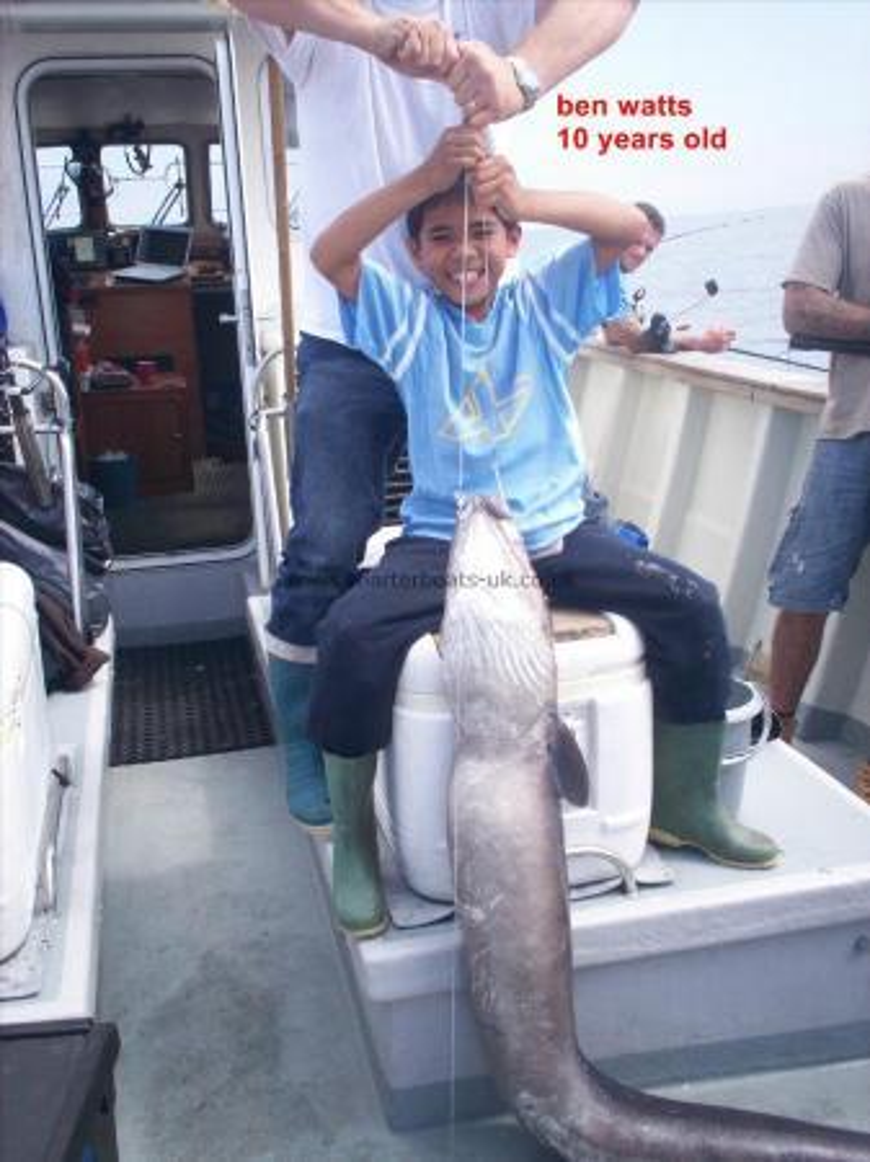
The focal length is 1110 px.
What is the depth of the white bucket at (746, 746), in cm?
220.3
